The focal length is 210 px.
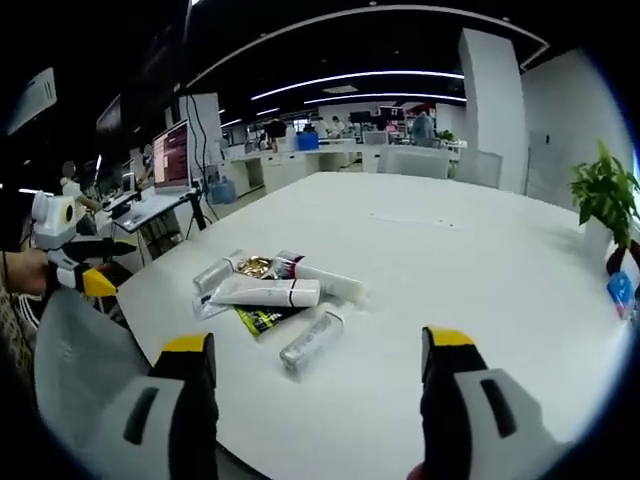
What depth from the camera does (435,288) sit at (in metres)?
0.298

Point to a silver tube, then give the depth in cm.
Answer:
(310, 340), 21.7 cm

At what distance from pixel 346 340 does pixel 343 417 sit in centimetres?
10.4

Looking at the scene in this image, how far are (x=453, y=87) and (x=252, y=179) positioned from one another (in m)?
5.451

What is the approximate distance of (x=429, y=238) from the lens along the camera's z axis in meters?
0.433

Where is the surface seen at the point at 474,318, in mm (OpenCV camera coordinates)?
(227, 115, 227)

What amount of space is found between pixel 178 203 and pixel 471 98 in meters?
2.978

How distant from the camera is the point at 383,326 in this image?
9.99 inches

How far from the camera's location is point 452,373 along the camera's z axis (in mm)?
56

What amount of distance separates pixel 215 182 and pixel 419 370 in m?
4.056

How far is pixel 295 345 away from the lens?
0.212 m

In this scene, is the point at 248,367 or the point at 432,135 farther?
the point at 432,135

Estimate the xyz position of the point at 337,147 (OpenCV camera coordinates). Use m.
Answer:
(0.280, -1.329, 2.818)

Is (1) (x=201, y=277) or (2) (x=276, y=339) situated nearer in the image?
(2) (x=276, y=339)

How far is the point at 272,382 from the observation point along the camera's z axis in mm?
196

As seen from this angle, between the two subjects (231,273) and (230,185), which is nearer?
(231,273)

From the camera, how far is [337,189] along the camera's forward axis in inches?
33.14

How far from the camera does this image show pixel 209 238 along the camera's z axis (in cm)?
55.9

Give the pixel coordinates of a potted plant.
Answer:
(605, 194)

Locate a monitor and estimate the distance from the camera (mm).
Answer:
(172,154), 561 mm
